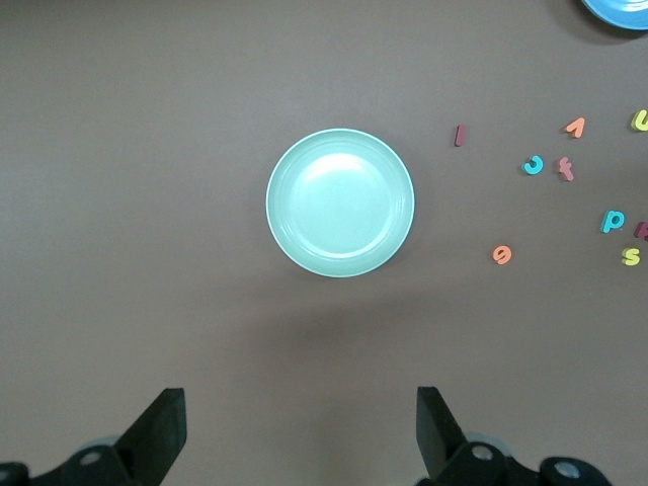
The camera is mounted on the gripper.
Which has more distance from the camera: the point at column 18, row 77 or the point at column 128, row 449?
(A) the point at column 18, row 77
(B) the point at column 128, row 449
-> A
What's the depth to the green plate at column 340, row 204?
(A) 12.3 cm
(B) 5.9 cm
(C) 53.9 cm
(D) 25.7 cm
-> C
Give the depth of the point at column 564, row 189 relative to the camera.
(A) 54.1 cm
(B) 33.6 cm
(C) 12.9 cm
(D) 20.8 cm
-> A
Is distance camera to the point at column 476, row 432 smaller than 110 cm?
(A) No
(B) Yes
-> B
I want to know how far the point at column 243, row 310 is from the camera.
(A) 28.4 cm
(B) 57.2 cm
(C) 115.1 cm
-> B
How far is the point at column 49, row 408 from where the picture was taken?
(A) 28.0 cm
(B) 60.0 cm
(C) 274.4 cm
(D) 128.3 cm
-> B
How far back from the lens is the point at column 106, row 195?
(A) 32.8 cm
(B) 91.1 cm
(C) 54.6 cm
-> C
I need the actual distance from the green plate at column 340, row 204 to the point at column 18, row 77, not the on-screen one.
(A) 21.4 cm
(B) 46.4 cm
-> B
